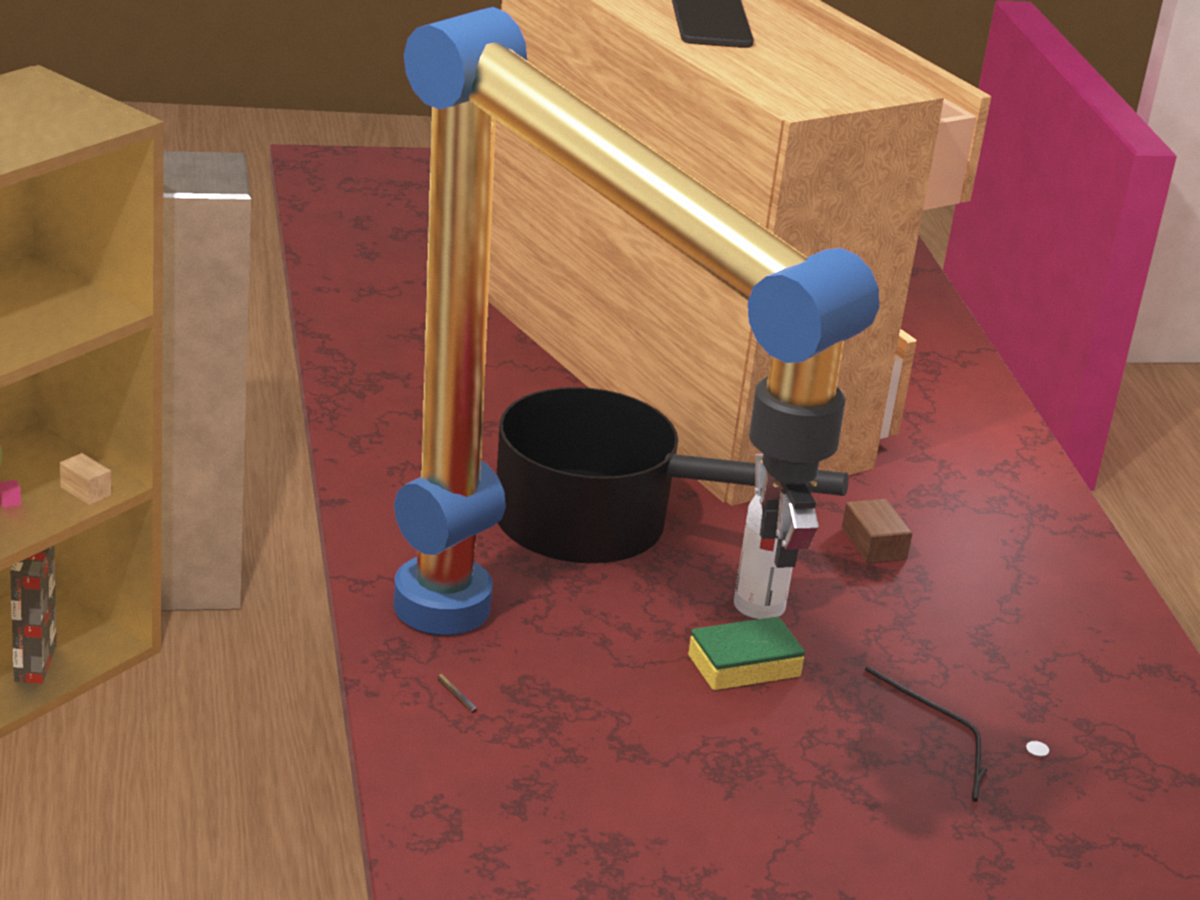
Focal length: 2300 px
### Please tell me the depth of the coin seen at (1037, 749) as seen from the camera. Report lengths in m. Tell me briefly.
Looks like 1.96 m.

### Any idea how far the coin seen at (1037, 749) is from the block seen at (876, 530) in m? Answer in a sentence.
That's roughly 0.31 m.

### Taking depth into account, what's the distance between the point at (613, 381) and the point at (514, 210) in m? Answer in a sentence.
They're about 0.24 m apart.

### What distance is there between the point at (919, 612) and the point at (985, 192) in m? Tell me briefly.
Close to 2.06 m.

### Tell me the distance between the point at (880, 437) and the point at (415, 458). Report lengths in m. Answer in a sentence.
The distance is about 0.48 m.

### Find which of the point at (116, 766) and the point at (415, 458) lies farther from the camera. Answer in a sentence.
The point at (116, 766) is farther.

